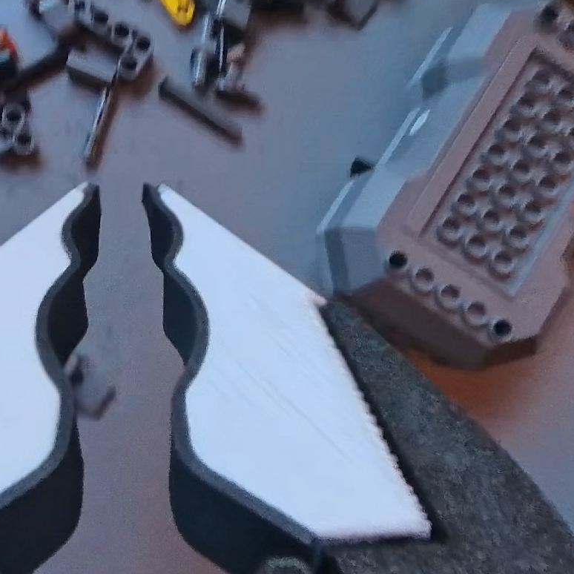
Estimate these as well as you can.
For the spot at (259, 168) versus the spot at (210, 386), the deeper object is the spot at (259, 168).
From the look of it, the spot at (394, 546) is 7.0 centimeters from the camera.
Comparing how far the spot at (19, 321) and the spot at (90, 449) are from the camera, the farther is the spot at (90, 449).
The depth of the spot at (195, 423) is 7.7 centimeters.
From the lens, the spot at (184, 420) is about 7.7 centimeters away.
